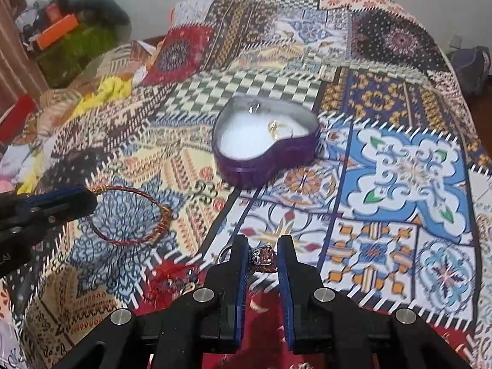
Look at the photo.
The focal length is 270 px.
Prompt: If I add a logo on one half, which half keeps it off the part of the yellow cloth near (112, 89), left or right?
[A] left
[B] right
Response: [B] right

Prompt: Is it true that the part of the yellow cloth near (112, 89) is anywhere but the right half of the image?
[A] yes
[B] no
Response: [A] yes

